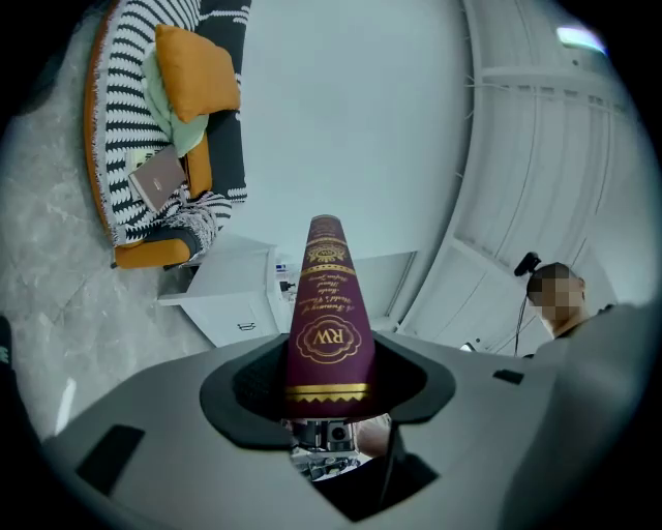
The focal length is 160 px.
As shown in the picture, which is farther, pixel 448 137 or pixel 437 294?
pixel 437 294

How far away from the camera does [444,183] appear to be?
4.386 ft

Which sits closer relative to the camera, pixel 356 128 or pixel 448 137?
pixel 356 128

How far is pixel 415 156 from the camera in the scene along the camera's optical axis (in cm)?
111.4

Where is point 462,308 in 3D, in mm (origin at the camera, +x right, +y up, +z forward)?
(1721, -637, 1617)

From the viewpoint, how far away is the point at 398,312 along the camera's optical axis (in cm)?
253.5

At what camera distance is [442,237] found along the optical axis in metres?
1.786

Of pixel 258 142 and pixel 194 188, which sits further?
pixel 258 142

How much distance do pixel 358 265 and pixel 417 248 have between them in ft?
2.480

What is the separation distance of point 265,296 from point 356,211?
94.8 cm

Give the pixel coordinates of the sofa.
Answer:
[125, 114]

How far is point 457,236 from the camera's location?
5.096 feet

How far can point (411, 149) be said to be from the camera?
1.069m

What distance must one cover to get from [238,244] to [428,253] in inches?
85.30

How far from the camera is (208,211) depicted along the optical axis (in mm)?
587

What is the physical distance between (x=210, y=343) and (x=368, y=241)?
184.4cm

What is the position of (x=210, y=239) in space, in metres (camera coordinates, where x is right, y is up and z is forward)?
(-0.516, 0.088, 0.576)

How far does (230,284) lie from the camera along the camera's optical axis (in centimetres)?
86.5
